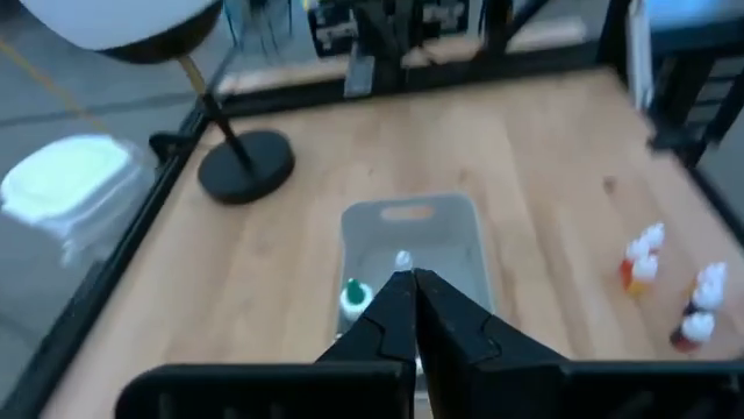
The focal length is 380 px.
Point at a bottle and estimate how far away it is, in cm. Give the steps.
Location: (355, 298)
Opposite edges: (344, 317), (364, 284)
Span in the image = √((364 - 344)² + (317 - 284)²) = 39 px
Real span ≈ 3.0 cm
Distance from the camera = focal length · real span / span in the image = 380 · 3.0 / 39 = 29.2 cm
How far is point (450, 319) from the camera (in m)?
0.074
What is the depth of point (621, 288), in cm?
37.7
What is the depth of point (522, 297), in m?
0.388
